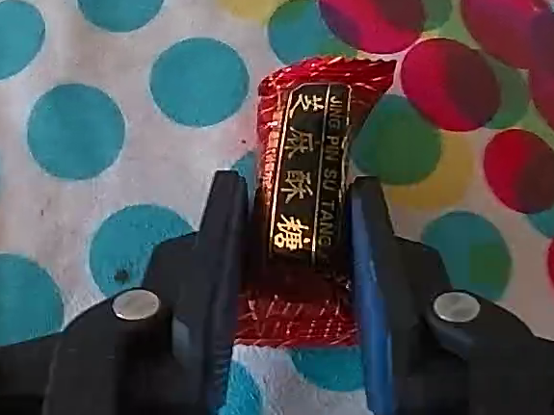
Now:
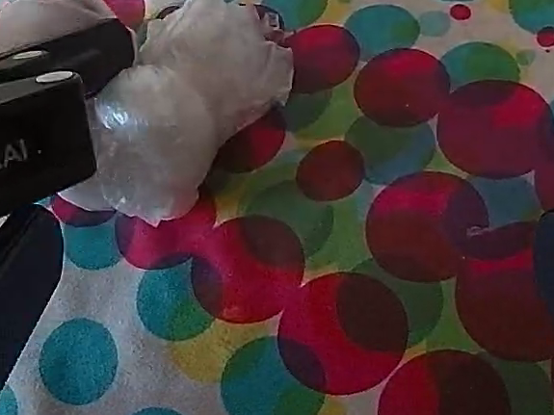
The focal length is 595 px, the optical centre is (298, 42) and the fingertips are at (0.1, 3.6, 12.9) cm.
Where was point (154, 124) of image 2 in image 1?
out of view
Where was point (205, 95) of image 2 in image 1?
out of view
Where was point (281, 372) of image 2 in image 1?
[322, 27]
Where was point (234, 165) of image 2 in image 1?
out of view
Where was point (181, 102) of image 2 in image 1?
out of view
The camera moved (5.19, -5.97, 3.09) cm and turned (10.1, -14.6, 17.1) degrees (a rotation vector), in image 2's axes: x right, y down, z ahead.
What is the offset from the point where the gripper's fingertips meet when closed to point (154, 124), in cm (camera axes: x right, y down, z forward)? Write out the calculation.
Same point in image 1: out of view, so can't triangulate
Depth ~ 13.6 cm
Right of the camera = (x - centre x) * depth / focal length = (154 - 298) * 13.6 / 595 = -3.3 cm
Down from the camera = (y - centre y) * depth / focal length = (124 - 42) * 13.6 / 595 = 1.9 cm
From the fingertips = (right, down, depth) - fingertips = (-3.3, 1.9, 13.6) - (0.1, 3.6, 12.9) = (-3.4, -1.7, 0.7) cm
Would closing now pinch that exact spot? maybe
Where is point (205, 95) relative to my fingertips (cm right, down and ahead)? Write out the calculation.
Same point in image 1: out of view, so can't triangulate
Depth ~ 14.5 cm
Right of the camera = (x - centre x) * depth / focal length = (205 - 298) * 14.5 / 595 = -2.3 cm
Down from the camera = (y - centre y) * depth / focal length = (95 - 42) * 14.5 / 595 = 1.3 cm
From the fingertips = (right, down, depth) - fingertips = (-2.3, 1.3, 14.5) - (0.1, 3.6, 12.9) = (-2.4, -2.3, 1.6) cm
Would closing now pinch that exact spot? no
